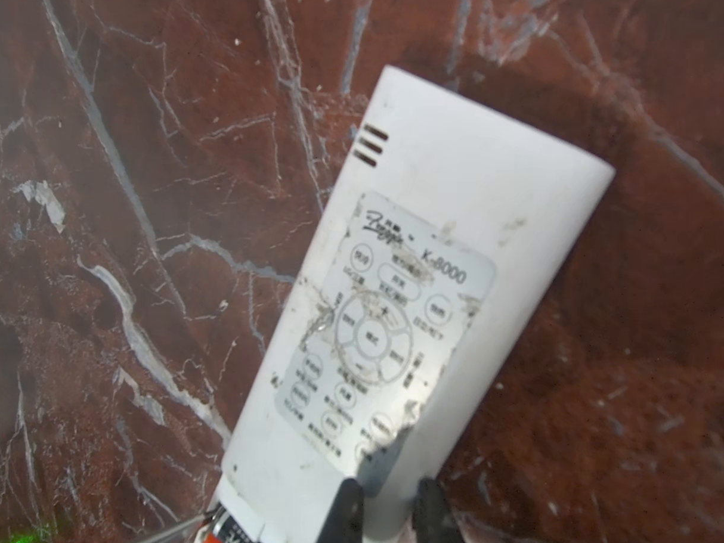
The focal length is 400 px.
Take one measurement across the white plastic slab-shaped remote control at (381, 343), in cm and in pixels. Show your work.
Actual size ≈ 5.2 cm
Edges: (287, 301), (486, 390)
Size in pixels = √((486 - 287)² + (390 - 301)²) = 218 px
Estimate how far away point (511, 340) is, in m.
0.084
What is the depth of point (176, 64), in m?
0.151
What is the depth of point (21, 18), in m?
0.206
